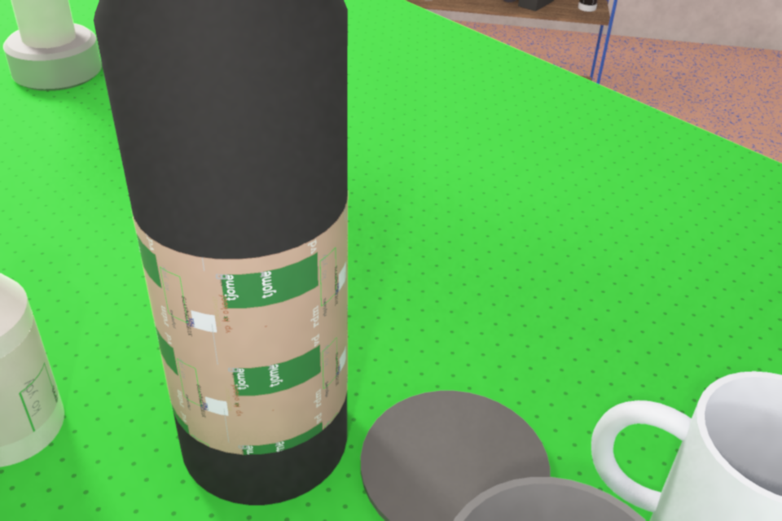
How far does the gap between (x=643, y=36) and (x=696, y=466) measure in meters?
3.03

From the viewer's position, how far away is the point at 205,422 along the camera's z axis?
361 millimetres

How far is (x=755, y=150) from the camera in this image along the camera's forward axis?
2438 mm

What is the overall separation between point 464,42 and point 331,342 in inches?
22.02

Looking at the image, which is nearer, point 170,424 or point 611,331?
point 170,424

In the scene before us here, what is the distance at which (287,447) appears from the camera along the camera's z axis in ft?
1.22

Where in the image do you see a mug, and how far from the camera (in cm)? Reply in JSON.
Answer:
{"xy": [697, 462], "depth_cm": 32.2}

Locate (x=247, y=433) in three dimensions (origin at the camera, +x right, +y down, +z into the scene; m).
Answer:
(-0.064, 0.078, 0.359)

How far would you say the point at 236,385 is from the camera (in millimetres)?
340

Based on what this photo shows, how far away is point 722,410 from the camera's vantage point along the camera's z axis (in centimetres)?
35.5

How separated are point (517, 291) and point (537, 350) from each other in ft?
0.18

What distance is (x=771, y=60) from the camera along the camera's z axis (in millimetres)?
2955

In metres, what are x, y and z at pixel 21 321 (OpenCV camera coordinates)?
(-0.173, 0.029, 0.376)

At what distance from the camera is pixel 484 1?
2098 mm

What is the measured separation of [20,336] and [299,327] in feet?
0.47

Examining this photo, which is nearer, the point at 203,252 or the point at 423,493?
the point at 203,252

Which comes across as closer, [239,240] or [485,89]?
[239,240]

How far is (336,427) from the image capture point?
0.39 meters
